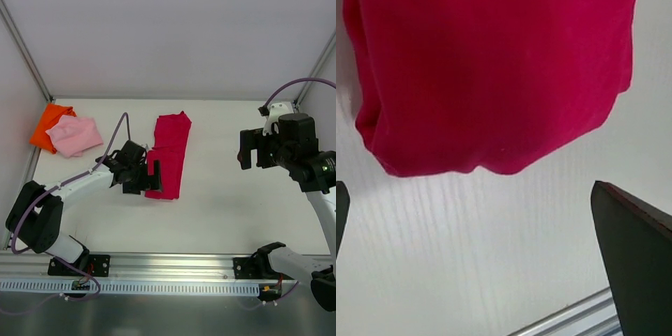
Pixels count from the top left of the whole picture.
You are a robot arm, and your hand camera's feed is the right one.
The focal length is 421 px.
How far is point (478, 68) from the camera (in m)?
0.135
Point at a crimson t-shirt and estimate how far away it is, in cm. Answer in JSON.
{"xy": [492, 18], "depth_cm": 13.0}
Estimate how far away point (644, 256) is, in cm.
10.7
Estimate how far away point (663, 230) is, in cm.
9.9
